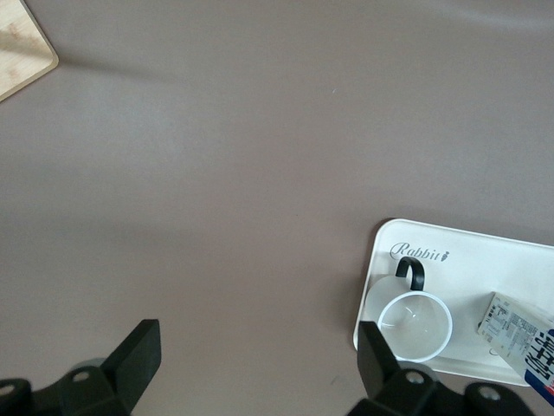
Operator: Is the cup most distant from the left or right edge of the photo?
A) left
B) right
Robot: A
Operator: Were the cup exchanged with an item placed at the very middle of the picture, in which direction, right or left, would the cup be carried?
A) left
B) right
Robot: A
